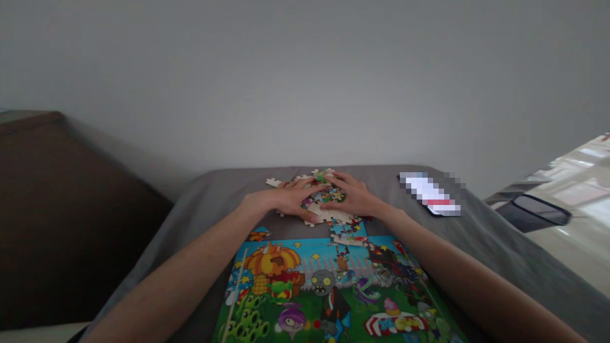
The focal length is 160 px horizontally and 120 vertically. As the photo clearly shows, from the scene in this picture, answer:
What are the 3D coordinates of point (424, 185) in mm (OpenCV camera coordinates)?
(313, 48, 407)

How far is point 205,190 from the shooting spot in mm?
368

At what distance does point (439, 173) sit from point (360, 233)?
362 mm

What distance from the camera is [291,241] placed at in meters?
0.282

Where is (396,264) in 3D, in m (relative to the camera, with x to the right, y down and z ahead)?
(0.148, 0.201, 0.254)

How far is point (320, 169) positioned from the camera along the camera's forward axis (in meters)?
0.447

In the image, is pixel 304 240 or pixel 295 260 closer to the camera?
pixel 295 260

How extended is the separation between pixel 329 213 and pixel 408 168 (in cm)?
34.1

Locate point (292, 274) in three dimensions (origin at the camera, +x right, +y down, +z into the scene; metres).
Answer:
(-0.019, 0.206, 0.237)

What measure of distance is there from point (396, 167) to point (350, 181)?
23.3 centimetres

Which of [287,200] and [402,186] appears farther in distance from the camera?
[402,186]

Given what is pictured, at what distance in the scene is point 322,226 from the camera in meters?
0.311

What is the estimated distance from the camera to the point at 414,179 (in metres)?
0.413

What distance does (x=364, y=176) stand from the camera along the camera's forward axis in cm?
44.5

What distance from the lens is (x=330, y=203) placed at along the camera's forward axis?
1.079 feet

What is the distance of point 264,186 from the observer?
1.287 ft

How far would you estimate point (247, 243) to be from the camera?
274mm

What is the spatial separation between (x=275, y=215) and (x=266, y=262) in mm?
100

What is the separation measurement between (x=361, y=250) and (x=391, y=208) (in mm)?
112

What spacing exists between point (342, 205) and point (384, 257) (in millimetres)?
131

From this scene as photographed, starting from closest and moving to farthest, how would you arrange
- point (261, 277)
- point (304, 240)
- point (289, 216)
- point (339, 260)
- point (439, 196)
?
point (261, 277)
point (339, 260)
point (304, 240)
point (289, 216)
point (439, 196)

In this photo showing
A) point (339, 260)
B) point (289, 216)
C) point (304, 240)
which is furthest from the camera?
point (289, 216)

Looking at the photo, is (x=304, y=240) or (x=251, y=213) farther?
(x=304, y=240)
